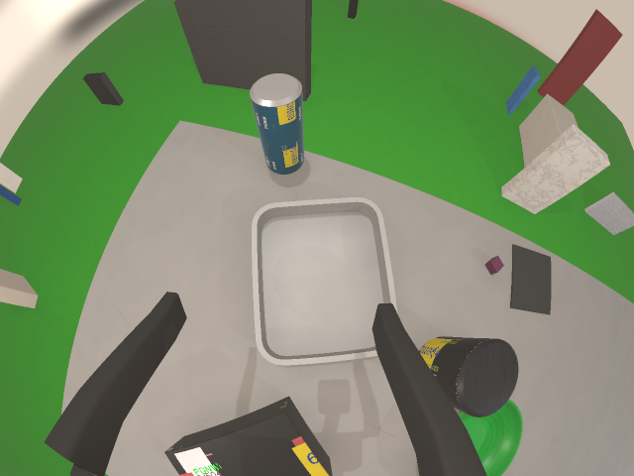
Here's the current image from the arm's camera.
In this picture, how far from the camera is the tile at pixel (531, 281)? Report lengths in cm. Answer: From where the picture was taken, the tile at pixel (531, 281) is about 30.5 centimeters away.
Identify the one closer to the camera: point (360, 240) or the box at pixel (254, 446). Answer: Comparing how far point (360, 240) and the box at pixel (254, 446) are from the camera, the nearer is the box at pixel (254, 446).
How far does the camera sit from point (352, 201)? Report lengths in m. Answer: The camera sees point (352, 201) at a depth of 0.303 meters.
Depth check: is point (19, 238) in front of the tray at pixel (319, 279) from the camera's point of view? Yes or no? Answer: no
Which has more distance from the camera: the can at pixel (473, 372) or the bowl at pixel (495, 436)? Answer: Given the bowl at pixel (495, 436) and the can at pixel (473, 372), the farther one from the lens is the bowl.
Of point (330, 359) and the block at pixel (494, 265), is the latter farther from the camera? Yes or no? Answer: yes
